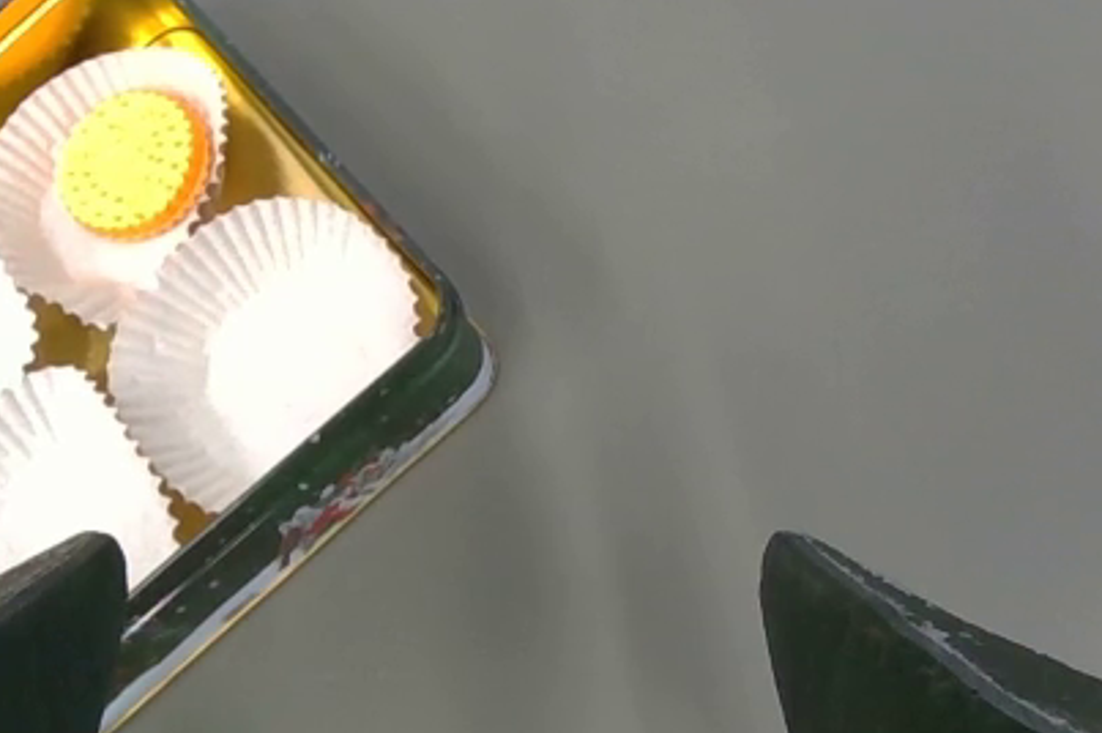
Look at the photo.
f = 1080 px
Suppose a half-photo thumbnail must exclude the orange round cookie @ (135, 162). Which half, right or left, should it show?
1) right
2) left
1
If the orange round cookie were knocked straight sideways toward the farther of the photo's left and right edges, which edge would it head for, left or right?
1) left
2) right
2
